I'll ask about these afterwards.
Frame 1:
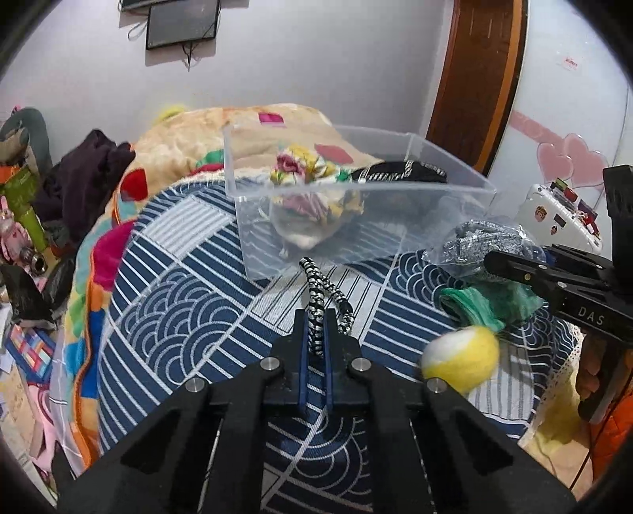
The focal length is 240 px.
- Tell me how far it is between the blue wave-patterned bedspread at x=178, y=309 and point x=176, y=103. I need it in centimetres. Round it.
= 146
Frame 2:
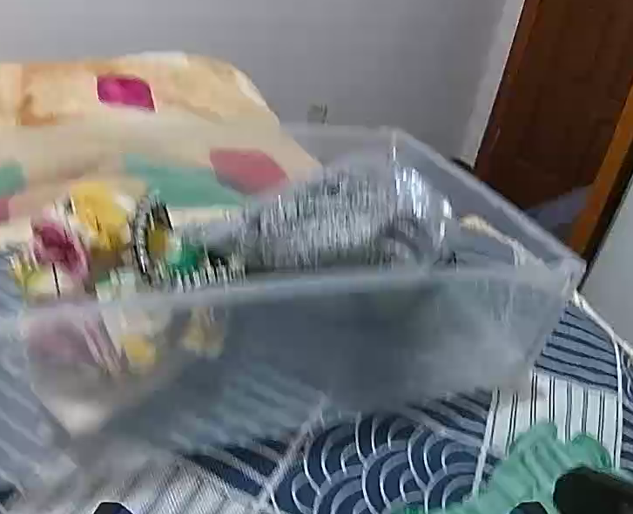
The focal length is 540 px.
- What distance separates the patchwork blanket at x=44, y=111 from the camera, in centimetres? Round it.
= 63
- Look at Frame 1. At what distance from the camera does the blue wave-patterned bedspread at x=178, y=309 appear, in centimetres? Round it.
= 14
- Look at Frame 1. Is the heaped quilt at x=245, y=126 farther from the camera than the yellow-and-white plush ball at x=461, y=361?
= yes
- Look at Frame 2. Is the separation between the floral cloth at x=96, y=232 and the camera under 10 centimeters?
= no
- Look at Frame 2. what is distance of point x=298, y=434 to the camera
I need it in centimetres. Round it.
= 20
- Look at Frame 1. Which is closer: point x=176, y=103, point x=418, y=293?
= point x=418, y=293
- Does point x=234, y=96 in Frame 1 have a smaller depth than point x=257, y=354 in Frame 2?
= no
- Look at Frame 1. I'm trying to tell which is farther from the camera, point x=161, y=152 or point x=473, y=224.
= point x=161, y=152
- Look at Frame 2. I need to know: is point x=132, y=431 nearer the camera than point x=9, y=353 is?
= no
